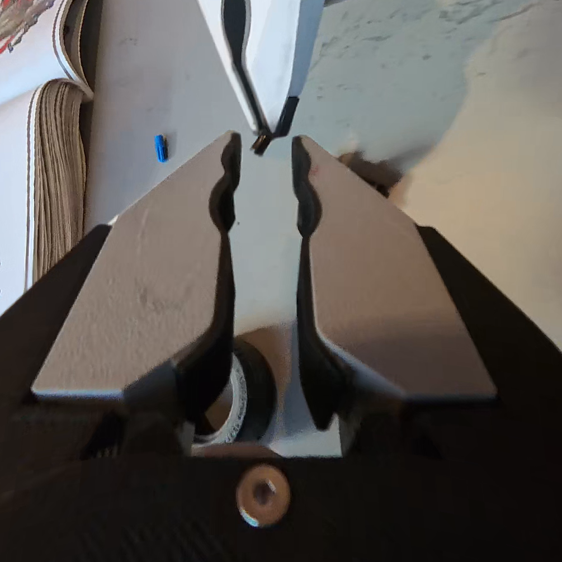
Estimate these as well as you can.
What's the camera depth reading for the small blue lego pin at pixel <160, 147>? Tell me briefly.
Looks like 23.8 centimetres.
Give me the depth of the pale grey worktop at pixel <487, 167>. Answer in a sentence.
It's 17.0 centimetres away.
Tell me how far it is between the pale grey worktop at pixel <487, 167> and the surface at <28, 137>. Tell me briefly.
Somewhere around 23.3 centimetres.
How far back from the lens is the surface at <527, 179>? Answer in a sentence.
I'd say 16.4 centimetres.
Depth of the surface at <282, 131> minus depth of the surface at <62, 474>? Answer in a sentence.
My estimate is 8.8 centimetres.
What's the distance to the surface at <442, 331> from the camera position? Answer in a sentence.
Its depth is about 7.7 centimetres.
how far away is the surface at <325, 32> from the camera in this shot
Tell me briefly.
21.1 centimetres.
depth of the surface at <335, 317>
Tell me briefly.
Maybe 7.8 centimetres.
